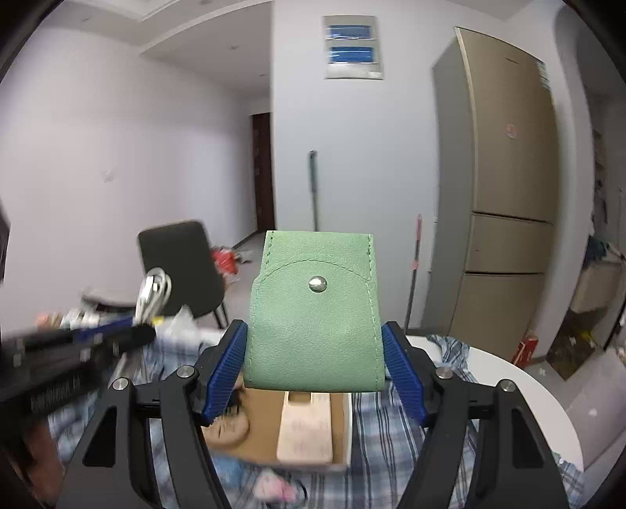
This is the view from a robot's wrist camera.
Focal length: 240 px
Q1. With the gripper fingers opening to 10 centimetres, is the green pouch too wide to fit between them? Format: JSON
A1. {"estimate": false}

Q2. In terms of distance from the camera, is the green pouch closer or farther than the cardboard box at pixel (264,405)? Format: JSON
A2. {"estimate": "closer"}

